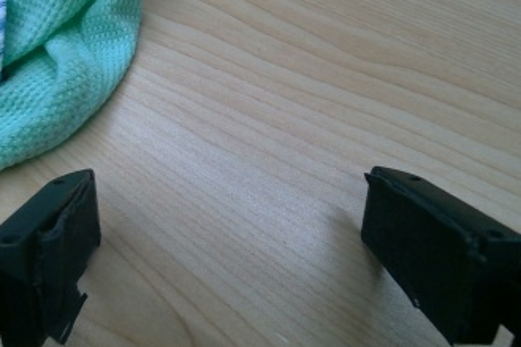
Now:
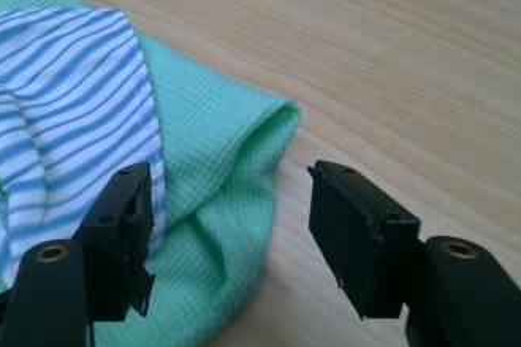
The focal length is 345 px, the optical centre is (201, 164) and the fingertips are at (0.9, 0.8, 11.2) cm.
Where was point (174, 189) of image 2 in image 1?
[19, 21]
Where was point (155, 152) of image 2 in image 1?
out of view
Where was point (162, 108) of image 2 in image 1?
out of view
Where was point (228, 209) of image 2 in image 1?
[83, 46]
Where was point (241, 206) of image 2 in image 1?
[99, 46]
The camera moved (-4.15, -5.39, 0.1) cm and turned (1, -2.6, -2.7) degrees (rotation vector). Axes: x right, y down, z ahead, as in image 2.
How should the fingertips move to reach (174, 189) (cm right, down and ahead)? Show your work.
In image 1: (19, 21)
Lens distortion: small
With the camera's turn undone = (19, 21) rotated by (-1, 2.6, 2.7) degrees = (46, 23)
Disparity in y = 23 - 189 = -166 px
Pixels from centre = 23 - 164 = -141 px
Depth = (focal length · move down - pixels from centre · move ahead) / disparity = (345 · (-5.39) - (-141) · 0.1) / (-166) = (-1859.55 - (-14.1)) / (-166) = -1845.45 / (-166) = 11.1 cm
Right of the camera = (x - centre x) · depth / focal length = (174 - 201) · 11.1 / 345 = -0.9 cm
Down from the camera = (y - centre y) · depth / focal length = (189 - 164) · 11.1 / 345 = 0.8 cm
Offset = (right, down, depth) - fingertips = (-0.9, 0.8, 11.1) - (0.9, 0.8, 11.2) = (-1.8, 0.0, -0.1) cm
Between the fingers? yes
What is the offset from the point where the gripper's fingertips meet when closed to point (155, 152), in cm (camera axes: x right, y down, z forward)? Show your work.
In image 1: out of view, so can't triangulate
Depth by eye ≈ 11.0 cm
Right of the camera = (x - centre x) · depth / focal length = (155 - 201) · 11.0 / 345 = -1.5 cm
Down from the camera = (y - centre y) · depth / focal length = (152 - 164) · 11.0 / 345 = -0.4 cm
Offset = (right, down, depth) - fingertips = (-1.5, -0.4, 11.0) - (0.9, 0.8, 11.2) = (-2.4, -1.2, -0.2) cm
Between the fingers? maybe
